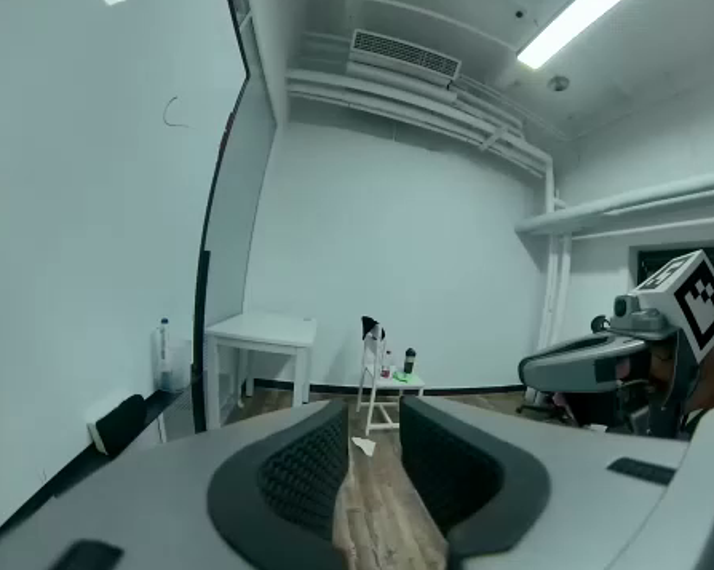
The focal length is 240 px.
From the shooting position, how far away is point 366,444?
1.511 m

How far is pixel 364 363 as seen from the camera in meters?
2.007

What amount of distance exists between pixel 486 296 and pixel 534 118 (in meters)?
2.051

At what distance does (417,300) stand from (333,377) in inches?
44.97

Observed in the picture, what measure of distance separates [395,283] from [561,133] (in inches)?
102.44

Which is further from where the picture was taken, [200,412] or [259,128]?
[259,128]

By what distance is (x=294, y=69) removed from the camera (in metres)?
1.623

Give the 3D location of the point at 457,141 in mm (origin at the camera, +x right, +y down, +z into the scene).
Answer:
(1153, -1681, 2426)

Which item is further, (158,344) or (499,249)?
(499,249)

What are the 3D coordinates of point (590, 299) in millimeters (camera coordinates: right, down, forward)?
(2517, 156, 1968)

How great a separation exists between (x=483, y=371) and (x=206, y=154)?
3.120 meters

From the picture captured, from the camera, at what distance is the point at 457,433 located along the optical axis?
0.218 ft

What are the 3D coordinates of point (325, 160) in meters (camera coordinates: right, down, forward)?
(-0.318, -1.212, 2.189)

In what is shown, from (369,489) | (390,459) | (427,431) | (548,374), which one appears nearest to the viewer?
(427,431)

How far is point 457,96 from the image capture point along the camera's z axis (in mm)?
1816

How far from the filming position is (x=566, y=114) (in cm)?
174.1

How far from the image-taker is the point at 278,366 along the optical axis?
7.286 feet

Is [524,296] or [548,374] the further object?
[524,296]

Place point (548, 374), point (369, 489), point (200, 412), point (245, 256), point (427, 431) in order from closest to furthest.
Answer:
point (427, 431)
point (548, 374)
point (200, 412)
point (369, 489)
point (245, 256)

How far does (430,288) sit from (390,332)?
2.030 feet

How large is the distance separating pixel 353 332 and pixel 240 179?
5.290 ft

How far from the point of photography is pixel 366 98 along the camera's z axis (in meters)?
1.889

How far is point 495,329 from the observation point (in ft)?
8.484
